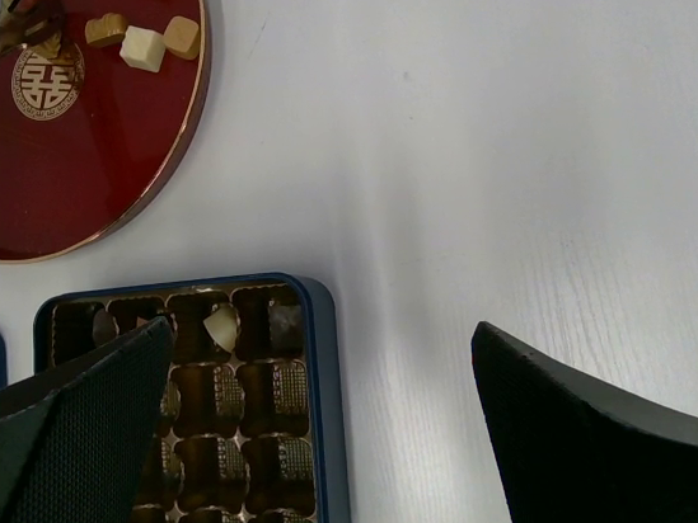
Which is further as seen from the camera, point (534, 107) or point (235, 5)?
point (235, 5)

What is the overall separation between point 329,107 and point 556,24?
0.147 m

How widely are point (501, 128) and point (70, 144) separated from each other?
0.315m

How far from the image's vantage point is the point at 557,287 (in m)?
0.296

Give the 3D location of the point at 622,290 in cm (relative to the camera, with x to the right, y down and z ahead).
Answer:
(15.6, 1.6, 28.8)

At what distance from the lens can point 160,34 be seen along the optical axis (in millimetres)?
355

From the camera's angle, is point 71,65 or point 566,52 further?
point 71,65

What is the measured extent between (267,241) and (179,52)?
0.150m

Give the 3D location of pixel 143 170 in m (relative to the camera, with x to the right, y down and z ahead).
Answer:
(-0.150, -0.066, 0.356)

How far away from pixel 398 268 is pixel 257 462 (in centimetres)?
14.6

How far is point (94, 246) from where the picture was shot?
36.5cm

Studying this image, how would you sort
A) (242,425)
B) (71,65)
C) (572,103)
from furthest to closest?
(71,65) > (572,103) > (242,425)

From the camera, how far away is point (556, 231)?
298mm

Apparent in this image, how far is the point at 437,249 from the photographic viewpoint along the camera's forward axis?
0.312 metres

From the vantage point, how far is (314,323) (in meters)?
0.272

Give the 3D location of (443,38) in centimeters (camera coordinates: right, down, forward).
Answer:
(6.0, -14.3, 32.2)

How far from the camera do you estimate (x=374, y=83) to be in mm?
329

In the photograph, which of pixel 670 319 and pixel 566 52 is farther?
pixel 566 52

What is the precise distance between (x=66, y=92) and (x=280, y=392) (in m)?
0.286

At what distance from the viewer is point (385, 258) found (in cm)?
31.9

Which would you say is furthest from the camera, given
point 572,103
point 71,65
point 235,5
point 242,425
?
point 71,65

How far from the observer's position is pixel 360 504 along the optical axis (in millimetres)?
310

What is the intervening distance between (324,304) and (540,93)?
0.183 m
